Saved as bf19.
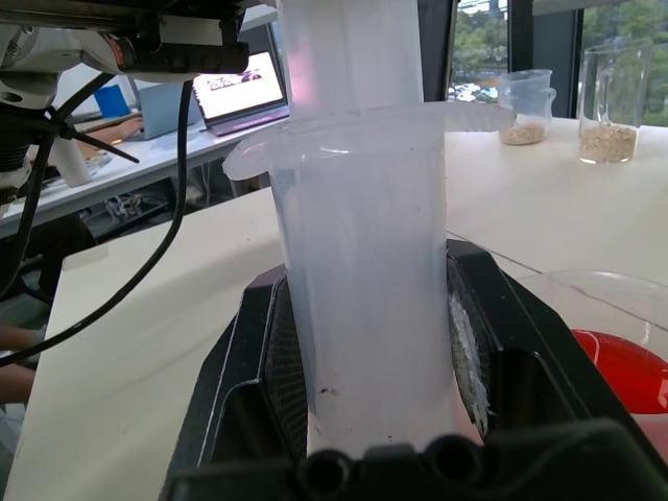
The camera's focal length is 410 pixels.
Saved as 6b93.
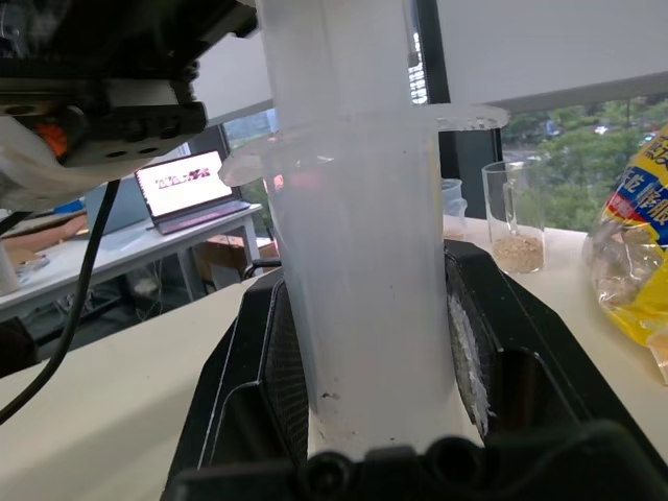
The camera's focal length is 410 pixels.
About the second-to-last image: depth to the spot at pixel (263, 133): 77 millimetres
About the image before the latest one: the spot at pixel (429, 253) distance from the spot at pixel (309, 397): 38 millimetres
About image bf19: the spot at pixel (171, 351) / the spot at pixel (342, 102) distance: 275 millimetres
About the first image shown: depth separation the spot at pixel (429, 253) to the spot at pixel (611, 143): 396 millimetres
